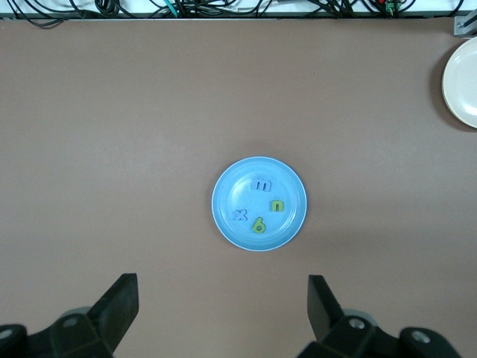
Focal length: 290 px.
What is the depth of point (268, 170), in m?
0.623
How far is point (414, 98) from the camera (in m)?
0.629
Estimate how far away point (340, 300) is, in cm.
63.3
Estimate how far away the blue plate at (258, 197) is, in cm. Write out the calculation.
True span ≈ 19.9 cm
Opposite edges: (259, 156), (259, 250)
Span in the image = 250 - 156 = 94 px
Depth = focal length × true span / span in the image = 290 × 19.9 / 94 = 61.4 cm
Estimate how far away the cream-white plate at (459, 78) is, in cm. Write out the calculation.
True span ≈ 15.1 cm
Opposite edges: (459, 47), (459, 118)
Span in the image = 118 - 47 = 71 px
Depth = focal length × true span / span in the image = 290 × 15.1 / 71 = 61.7 cm
